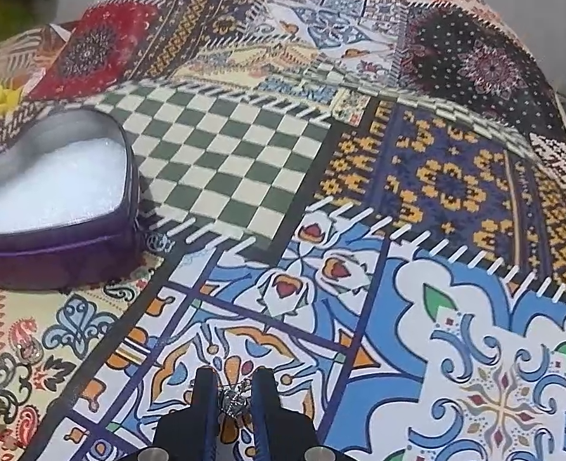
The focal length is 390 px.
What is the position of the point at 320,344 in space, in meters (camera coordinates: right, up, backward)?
(0.014, -0.041, -0.140)

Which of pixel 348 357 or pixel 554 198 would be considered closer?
pixel 348 357

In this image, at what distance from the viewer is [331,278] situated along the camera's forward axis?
16.1cm

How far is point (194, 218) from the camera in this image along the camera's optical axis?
18.0 cm

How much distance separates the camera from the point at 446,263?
0.171 m

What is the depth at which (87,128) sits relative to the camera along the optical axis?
191 mm

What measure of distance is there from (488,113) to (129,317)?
46.7cm

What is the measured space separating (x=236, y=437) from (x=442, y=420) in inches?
2.88

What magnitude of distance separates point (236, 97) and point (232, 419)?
0.192 metres

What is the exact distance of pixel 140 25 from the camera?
0.495m

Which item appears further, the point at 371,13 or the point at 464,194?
the point at 371,13

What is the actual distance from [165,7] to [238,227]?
500mm

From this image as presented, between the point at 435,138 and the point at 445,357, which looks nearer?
the point at 445,357

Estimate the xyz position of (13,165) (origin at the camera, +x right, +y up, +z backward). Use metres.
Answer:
(-0.138, 0.039, -0.169)

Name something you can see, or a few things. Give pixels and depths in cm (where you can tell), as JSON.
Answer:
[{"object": "patchwork bed cover", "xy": [494, 406], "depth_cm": 12.3}, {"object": "purple heart-shaped tin", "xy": [50, 260], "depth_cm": 13.4}, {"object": "small loose ring", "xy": [31, 352]}]

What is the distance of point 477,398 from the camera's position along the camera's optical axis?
126mm

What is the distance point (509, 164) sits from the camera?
0.767ft

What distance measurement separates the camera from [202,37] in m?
0.483
